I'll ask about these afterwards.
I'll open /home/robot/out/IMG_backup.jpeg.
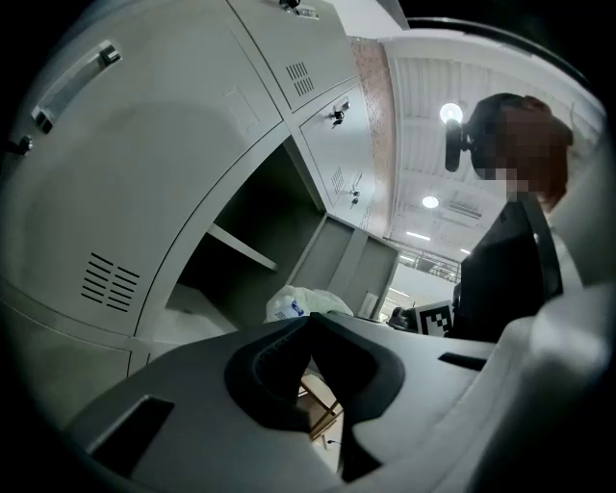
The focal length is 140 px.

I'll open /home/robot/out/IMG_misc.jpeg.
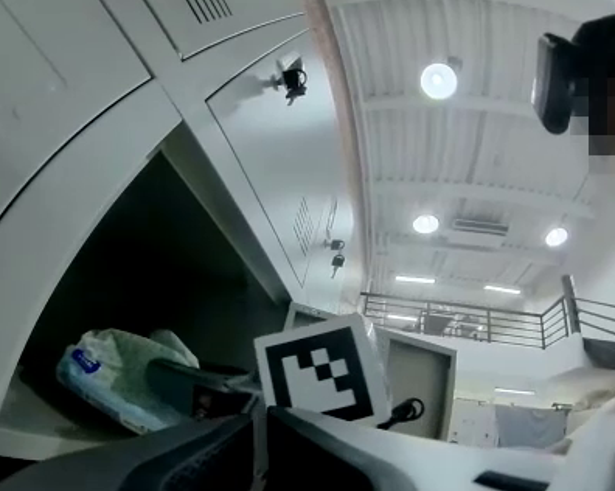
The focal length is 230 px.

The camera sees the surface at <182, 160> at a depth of 6 inches.
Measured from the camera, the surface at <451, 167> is 147 inches away.
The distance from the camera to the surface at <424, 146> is 143 inches.
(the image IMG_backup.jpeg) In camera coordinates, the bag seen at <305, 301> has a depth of 9 inches.
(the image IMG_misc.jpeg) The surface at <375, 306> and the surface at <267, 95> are 206 inches apart.
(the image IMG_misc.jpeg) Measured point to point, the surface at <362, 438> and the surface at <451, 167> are 180 inches apart.
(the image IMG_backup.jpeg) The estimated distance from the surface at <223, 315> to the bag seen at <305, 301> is 12 inches.
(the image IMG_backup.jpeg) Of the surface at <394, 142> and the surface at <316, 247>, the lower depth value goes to the surface at <316, 247>.
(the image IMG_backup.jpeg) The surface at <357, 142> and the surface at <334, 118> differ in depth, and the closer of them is the surface at <334, 118>.
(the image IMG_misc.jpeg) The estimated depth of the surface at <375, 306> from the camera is 197 inches.
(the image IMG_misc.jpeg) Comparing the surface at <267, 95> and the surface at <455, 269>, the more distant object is the surface at <455, 269>.
